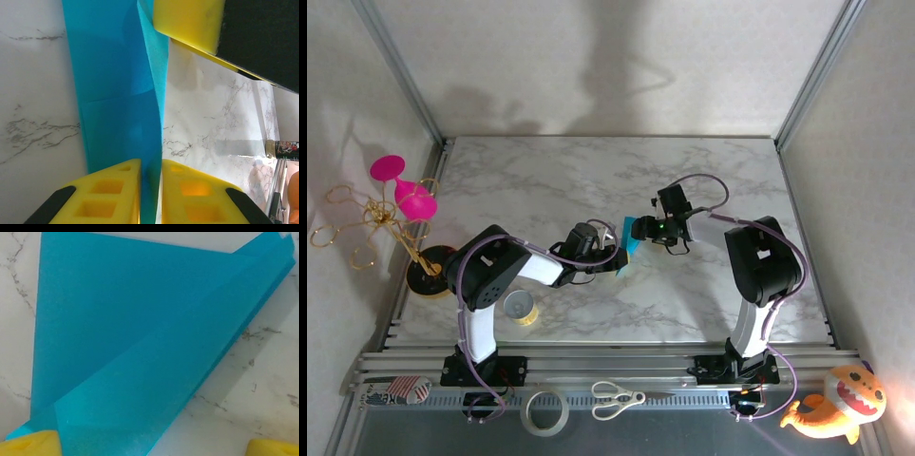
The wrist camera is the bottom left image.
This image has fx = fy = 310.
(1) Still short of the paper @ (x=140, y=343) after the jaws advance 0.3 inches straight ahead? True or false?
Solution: true
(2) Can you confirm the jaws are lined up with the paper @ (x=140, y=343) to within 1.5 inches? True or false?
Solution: true
